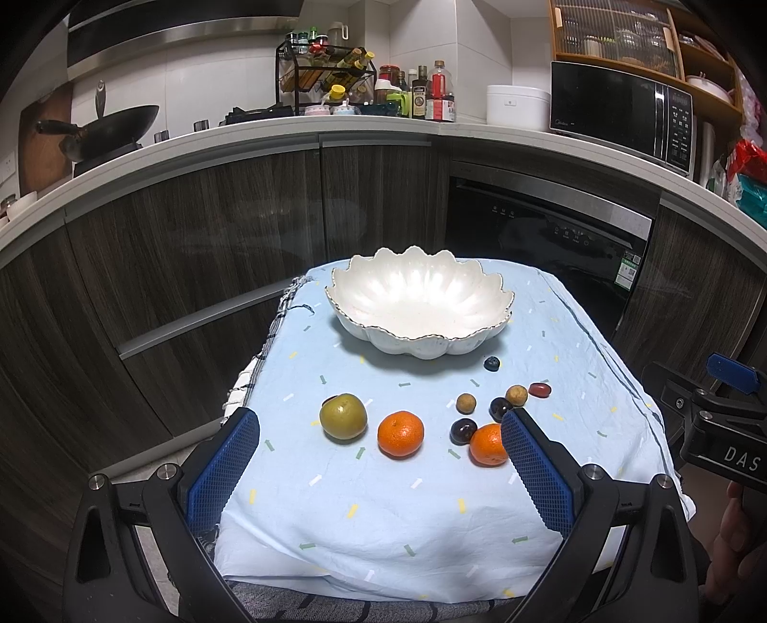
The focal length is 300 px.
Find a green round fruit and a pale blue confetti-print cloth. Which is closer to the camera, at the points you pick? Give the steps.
Green round fruit: pixel (343, 416), depth ≈ 27.5 cm
Pale blue confetti-print cloth: pixel (432, 518), depth ≈ 22.0 cm
Comparison: 22.0 < 27.5
Closer: pale blue confetti-print cloth
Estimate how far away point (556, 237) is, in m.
0.606
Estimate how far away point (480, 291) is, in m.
0.492
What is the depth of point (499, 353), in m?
0.408
